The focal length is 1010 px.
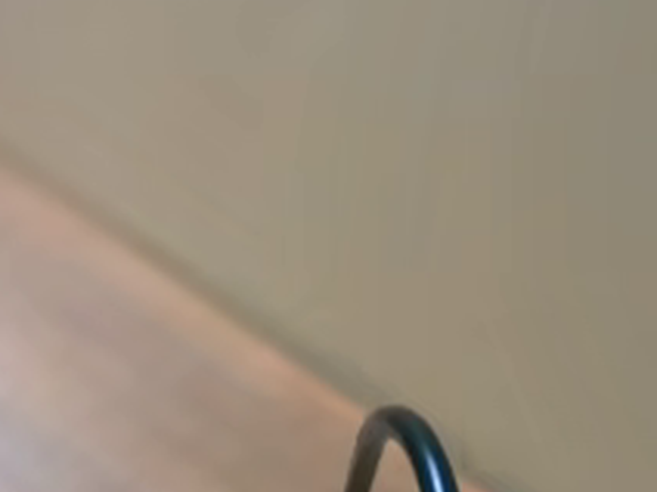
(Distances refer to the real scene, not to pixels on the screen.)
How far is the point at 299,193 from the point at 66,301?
20.0 centimetres

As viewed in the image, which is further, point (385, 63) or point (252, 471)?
point (252, 471)

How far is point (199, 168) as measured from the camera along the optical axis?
0.805 metres

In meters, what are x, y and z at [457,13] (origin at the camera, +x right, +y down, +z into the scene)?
(0.083, -0.148, 0.634)

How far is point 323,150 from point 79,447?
26.3 cm

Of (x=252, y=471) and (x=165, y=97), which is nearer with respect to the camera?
(x=252, y=471)

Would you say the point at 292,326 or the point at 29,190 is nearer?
the point at 292,326

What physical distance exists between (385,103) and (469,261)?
0.125m

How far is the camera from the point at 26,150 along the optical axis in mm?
904

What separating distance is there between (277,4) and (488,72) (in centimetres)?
16.2

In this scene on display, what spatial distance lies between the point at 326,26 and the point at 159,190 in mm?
225

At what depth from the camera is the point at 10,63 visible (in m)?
0.873

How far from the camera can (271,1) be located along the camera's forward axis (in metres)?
0.707

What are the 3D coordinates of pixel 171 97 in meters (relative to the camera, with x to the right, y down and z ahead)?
(-0.117, -0.115, 0.792)

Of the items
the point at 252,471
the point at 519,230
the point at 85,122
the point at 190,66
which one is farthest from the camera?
the point at 85,122

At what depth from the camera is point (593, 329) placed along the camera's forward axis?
0.669 metres

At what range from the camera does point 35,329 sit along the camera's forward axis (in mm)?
770

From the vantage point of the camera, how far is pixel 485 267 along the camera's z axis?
699 mm

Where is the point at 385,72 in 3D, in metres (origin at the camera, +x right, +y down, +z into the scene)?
(0.040, -0.117, 0.679)

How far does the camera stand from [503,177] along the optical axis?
2.172 feet

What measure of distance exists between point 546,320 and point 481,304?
49 mm

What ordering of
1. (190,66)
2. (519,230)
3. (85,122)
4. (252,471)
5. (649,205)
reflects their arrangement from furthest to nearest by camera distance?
(85,122)
(190,66)
(252,471)
(519,230)
(649,205)

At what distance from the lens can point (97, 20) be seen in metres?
0.801
